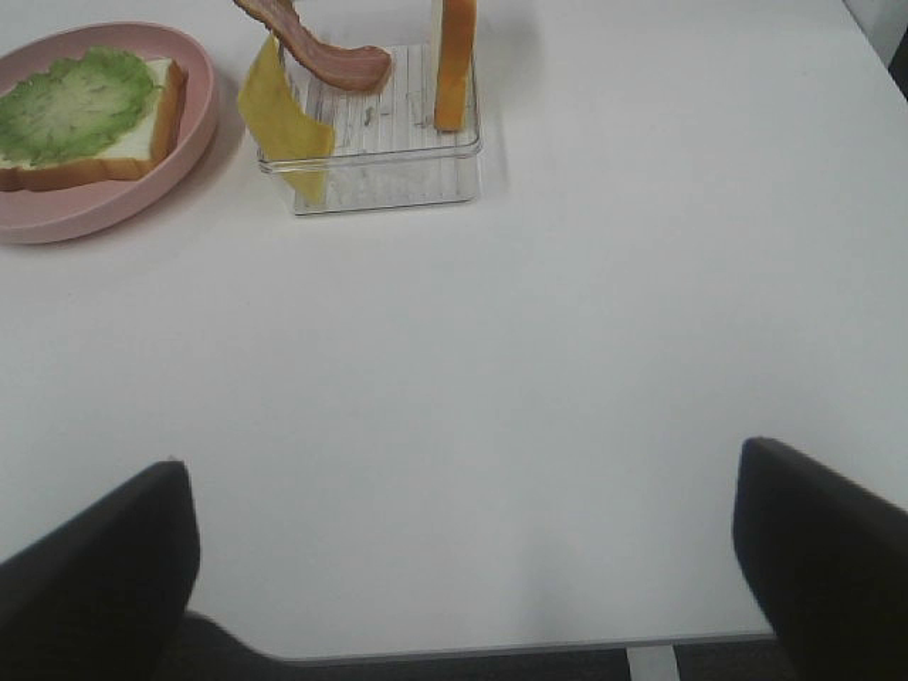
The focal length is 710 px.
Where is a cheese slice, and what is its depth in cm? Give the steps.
Pixel: (446, 39)
Edges: (432, 65), (470, 65)
Apparent size = 470 - 432 = 38 px
Actual size ≈ 2.5 cm
Depth = focal length * actual size / apparent size = 710 * 2.5 / 38 = 46.7 cm
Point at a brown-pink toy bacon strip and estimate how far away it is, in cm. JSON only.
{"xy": [361, 70], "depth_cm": 51.8}
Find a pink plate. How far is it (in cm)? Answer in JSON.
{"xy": [64, 213], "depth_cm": 46.2}
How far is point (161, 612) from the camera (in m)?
0.106
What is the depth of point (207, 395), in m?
0.378
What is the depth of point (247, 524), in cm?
33.6
